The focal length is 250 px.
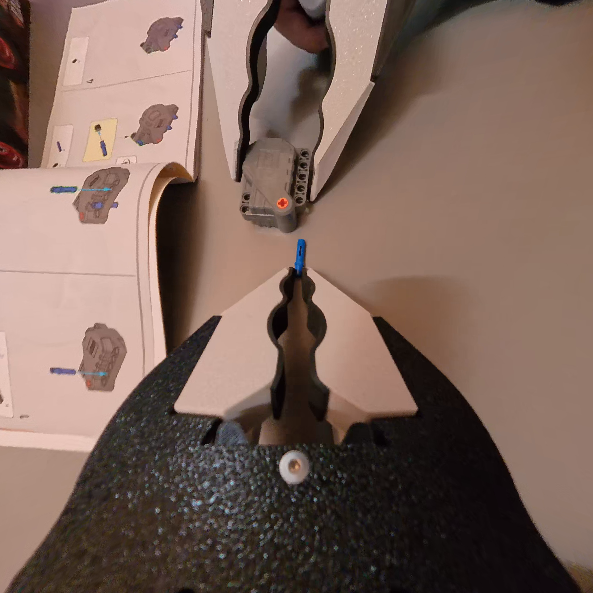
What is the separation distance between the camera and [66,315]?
141mm

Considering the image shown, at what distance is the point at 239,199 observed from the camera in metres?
0.171

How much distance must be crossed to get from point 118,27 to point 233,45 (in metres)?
0.195

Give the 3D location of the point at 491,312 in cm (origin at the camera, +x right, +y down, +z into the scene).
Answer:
(10.8, 0.9, 13.8)

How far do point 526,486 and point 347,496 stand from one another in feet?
0.450

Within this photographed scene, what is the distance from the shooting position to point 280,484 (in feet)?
0.156

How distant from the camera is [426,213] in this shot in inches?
6.06

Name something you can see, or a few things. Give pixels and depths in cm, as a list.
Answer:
- open instruction booklet (83, 224): 13.7 cm
- grey motor block (272, 189): 14.4 cm
- small blue pin (299, 253): 15.3 cm

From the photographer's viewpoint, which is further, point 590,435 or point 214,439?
point 590,435

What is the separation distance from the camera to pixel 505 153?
0.510 feet

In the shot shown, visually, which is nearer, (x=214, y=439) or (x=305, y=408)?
(x=214, y=439)

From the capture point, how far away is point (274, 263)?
6.26 inches

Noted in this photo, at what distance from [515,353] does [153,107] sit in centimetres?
29.5

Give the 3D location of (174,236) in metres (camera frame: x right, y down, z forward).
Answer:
(-0.084, -0.042, 0.171)

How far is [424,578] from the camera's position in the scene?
0.038 meters

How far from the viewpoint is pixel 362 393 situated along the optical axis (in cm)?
6.9

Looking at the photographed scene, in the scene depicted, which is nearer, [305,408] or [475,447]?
[475,447]

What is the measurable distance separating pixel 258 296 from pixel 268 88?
0.176 m
